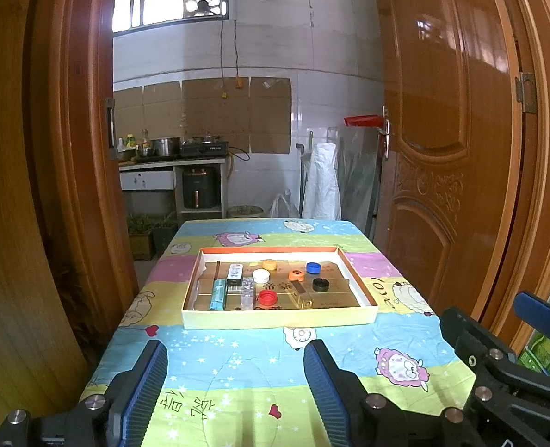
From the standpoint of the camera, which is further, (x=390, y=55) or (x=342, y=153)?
(x=342, y=153)

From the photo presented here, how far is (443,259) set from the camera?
2.558 ft

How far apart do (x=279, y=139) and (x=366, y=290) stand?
6.657 feet

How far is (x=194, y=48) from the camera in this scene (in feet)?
6.600

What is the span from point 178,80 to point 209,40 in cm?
43.8

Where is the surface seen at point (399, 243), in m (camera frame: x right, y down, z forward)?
(0.532, 0.066, 1.126)

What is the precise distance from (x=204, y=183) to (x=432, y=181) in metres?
1.494

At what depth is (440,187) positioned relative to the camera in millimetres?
816

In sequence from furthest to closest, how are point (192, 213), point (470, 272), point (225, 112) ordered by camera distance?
point (225, 112) > point (192, 213) > point (470, 272)

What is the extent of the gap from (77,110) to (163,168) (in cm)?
161.5

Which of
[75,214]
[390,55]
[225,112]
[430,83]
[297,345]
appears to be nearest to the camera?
[75,214]

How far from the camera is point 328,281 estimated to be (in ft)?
1.729

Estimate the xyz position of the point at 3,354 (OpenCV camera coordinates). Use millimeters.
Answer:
(-241, 106, 144)

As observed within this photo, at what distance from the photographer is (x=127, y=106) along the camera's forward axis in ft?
6.829

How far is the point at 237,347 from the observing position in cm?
35.1

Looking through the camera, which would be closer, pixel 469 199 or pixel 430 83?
pixel 469 199

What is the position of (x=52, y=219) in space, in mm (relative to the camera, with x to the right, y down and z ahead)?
(-285, -18, 286)

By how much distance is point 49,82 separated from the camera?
9.18 inches

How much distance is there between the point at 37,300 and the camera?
0.208 m

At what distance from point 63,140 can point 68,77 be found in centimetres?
8.6

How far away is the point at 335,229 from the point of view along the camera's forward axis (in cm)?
84.2

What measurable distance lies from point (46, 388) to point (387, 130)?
1.424 m

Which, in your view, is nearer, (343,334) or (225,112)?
(343,334)
